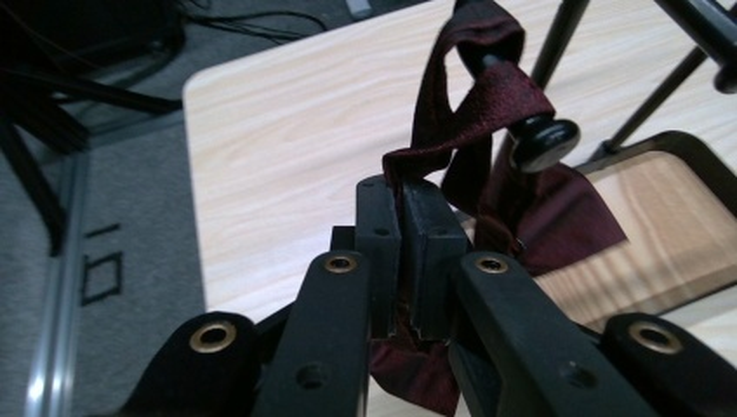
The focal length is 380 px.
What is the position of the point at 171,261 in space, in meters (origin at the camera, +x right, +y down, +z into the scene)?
(-0.504, 0.135, 0.959)

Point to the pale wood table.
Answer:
[287,122]

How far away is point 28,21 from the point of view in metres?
1.063

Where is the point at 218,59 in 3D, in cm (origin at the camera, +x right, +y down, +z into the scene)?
(-50.3, -49.8, 125.4)

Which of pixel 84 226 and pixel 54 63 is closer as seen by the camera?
pixel 84 226

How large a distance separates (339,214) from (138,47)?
1338 millimetres

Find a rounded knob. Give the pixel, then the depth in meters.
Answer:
(543,138), 0.062 meters

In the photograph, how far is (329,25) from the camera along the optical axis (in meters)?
1.273

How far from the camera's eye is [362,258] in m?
0.078

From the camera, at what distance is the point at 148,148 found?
112.9cm

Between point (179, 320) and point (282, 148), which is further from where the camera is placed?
point (179, 320)

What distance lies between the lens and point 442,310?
0.086 meters

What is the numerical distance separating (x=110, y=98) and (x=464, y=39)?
1294 mm

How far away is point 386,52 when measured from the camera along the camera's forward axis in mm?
347

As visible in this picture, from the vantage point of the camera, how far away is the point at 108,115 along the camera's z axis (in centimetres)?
120.6

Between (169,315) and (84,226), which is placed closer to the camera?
(169,315)

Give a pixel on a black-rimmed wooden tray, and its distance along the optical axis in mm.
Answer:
[670,230], 238 mm

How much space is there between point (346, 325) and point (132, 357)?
1021 mm

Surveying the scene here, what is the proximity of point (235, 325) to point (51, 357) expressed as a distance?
1149 millimetres

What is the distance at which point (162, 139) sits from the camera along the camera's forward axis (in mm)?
1137
